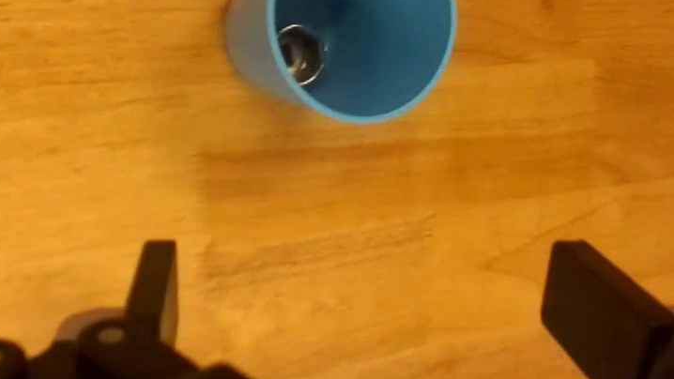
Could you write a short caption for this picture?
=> A robot gripper reaches over a wooden surface toward a blue cup with a shiny metal object inside.
Distance, the surface at (302, 283) to the light blue cup at (391, 15)? I need it in cm. Use a full sentence.
=> Between the surface at (302, 283) and the light blue cup at (391, 15), the distance is 14.3 centimeters.
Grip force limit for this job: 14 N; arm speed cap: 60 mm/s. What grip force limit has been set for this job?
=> The grip force limit is set to 14 N.
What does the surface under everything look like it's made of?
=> Light brown wood
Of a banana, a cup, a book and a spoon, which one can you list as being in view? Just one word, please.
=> Cup
If you measured from the camera, would the light blue cup at (391, 15) or the surface at (501, 215) be closer? Use a full sentence.
=> Between the light blue cup at (391, 15) and the surface at (501, 215), the one that comes first in depth is the light blue cup at (391, 15).
